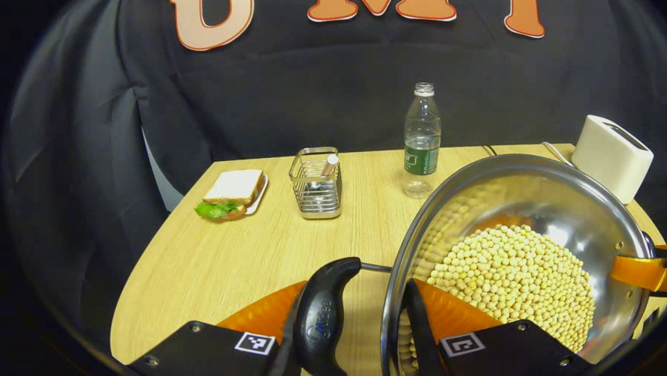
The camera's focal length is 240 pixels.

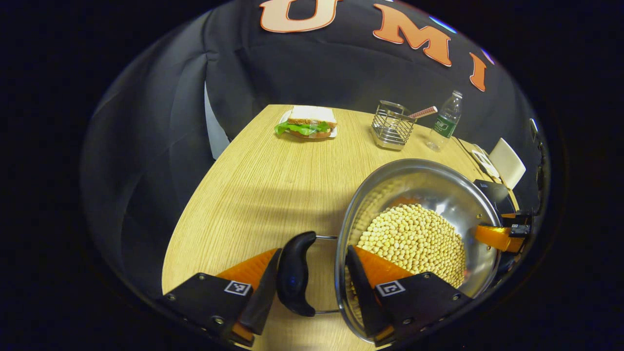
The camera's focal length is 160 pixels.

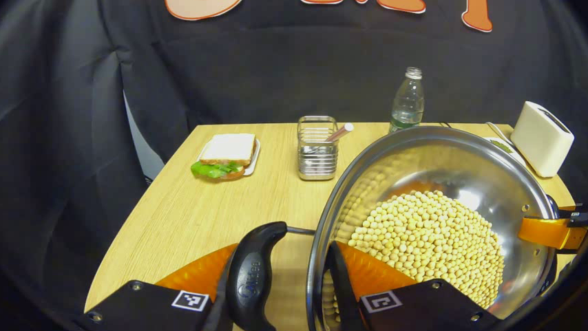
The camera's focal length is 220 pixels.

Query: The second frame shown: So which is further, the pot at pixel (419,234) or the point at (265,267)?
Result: pot at pixel (419,234)
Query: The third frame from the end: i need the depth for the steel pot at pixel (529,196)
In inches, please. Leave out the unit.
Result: 6.7
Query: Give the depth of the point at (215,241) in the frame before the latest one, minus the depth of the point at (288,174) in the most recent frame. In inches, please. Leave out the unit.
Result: -8.6
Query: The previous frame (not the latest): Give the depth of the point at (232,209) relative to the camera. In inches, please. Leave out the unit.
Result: 7.5
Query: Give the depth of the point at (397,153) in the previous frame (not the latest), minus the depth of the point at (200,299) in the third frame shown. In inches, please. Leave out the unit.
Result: 9.7
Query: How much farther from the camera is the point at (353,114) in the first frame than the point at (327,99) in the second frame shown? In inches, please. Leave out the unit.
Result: 3.4
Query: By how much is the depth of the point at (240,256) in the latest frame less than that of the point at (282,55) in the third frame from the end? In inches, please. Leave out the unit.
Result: 14.6
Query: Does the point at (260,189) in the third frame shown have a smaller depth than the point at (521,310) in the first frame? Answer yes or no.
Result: no
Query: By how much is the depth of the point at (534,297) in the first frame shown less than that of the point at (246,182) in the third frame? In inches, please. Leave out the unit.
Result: 9.4
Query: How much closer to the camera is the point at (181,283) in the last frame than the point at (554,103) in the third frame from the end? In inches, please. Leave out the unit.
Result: 15.4
